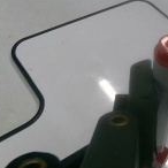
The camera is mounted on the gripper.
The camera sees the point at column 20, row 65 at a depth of 23cm.
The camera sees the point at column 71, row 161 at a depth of 7cm.
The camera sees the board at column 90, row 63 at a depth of 23cm.
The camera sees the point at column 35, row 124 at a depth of 19cm.
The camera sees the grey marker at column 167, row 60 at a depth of 8cm.
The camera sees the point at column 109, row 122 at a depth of 7cm.
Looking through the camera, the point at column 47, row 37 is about 25cm away.
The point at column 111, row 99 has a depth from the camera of 20cm.
